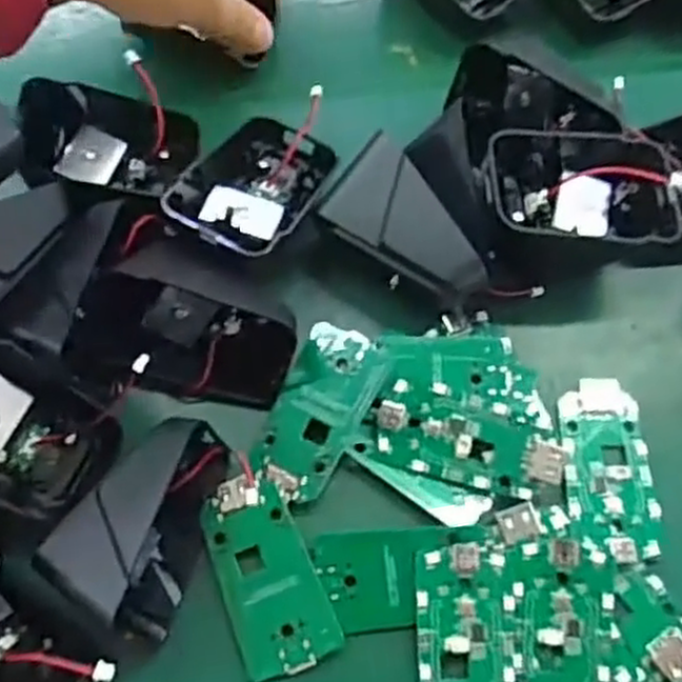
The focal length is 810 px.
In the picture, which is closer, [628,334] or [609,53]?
[628,334]

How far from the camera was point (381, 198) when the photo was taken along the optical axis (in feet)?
0.955

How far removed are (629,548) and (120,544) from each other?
0.551 ft

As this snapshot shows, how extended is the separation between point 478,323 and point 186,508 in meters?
0.129

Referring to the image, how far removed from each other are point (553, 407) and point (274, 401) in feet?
0.337

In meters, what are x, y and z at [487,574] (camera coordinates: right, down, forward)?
(0.048, 0.077, 0.271)

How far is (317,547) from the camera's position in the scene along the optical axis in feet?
0.895

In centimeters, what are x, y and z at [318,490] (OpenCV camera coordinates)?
(-0.8, 5.1, 27.7)

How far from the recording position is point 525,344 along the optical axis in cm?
31.2

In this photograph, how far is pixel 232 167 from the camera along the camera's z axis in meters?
0.317

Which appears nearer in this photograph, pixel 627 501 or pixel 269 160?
pixel 627 501

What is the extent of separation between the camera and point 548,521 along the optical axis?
28.2 cm

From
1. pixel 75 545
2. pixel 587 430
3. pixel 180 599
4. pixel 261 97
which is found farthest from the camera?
pixel 261 97

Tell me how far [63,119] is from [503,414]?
0.199 meters

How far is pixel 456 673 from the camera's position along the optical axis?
0.264m

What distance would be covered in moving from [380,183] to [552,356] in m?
0.093

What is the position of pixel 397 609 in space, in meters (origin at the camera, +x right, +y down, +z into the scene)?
(0.018, 0.089, 0.270)

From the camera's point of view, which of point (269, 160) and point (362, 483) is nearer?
point (362, 483)

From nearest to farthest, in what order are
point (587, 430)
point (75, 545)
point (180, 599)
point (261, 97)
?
point (75, 545), point (180, 599), point (587, 430), point (261, 97)

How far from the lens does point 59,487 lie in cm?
27.9

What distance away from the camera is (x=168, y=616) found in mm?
266

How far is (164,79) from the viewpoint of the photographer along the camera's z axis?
14.68 inches

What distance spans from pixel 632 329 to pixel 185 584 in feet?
0.630
